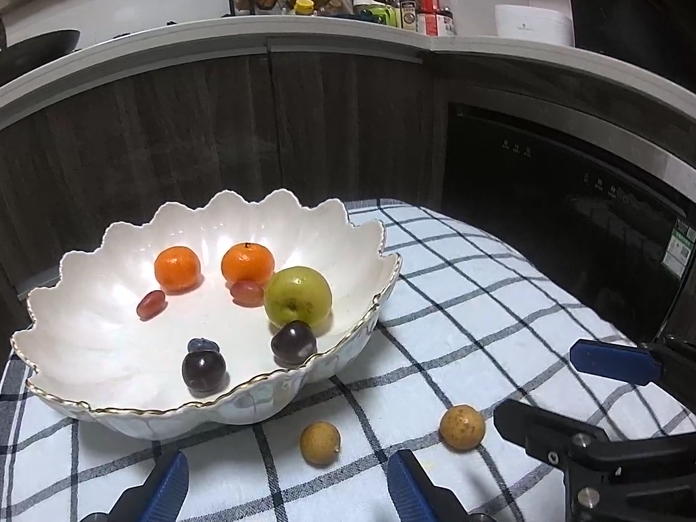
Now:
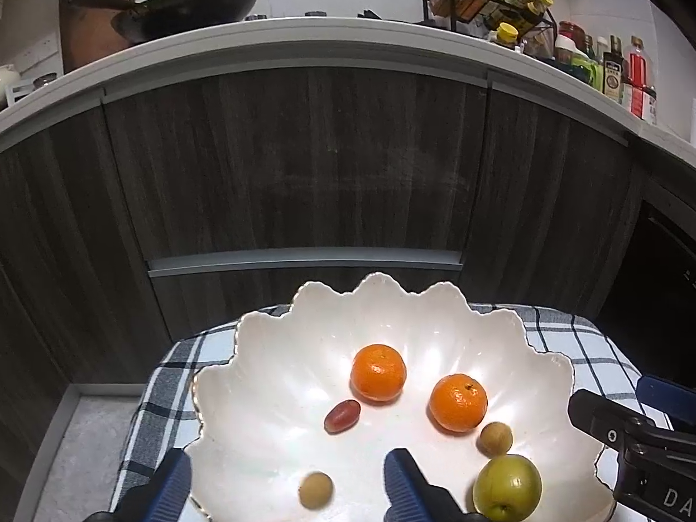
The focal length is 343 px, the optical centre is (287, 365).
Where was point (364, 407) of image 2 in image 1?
[172, 295]
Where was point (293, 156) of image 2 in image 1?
[113, 158]
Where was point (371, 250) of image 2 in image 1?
hidden
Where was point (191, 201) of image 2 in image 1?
[39, 220]
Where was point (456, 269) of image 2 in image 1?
hidden
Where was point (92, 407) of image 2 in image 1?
hidden
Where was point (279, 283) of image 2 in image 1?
hidden
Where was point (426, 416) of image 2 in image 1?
[227, 288]
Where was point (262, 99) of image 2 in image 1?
[82, 118]
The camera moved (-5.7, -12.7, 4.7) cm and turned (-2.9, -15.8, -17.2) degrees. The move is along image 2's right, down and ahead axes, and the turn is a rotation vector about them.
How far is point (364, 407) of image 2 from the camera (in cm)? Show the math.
In image 1: (172, 295)
Lens distortion: small
Without the rotation = (172, 295) rotated by (2.9, 15.8, 17.2) degrees = (296, 264)
Parallax in y = 264 − 407 = -143 px
Pixels from centre = 264 − 365 = -101 px
Depth = (focal length × move down − pixels from centre × move ahead) ÷ parallax = (343 × (-12.7) − (-101) × 4.7) ÷ (-143) = (-4356.1 − (-474.7)) ÷ (-143) = -3881.4 ÷ (-143) = 27.1 cm
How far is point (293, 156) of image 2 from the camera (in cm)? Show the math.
In image 1: (113, 158)
Lens distortion: too large to triangulate
Estimated depth ≈ 44.5 cm
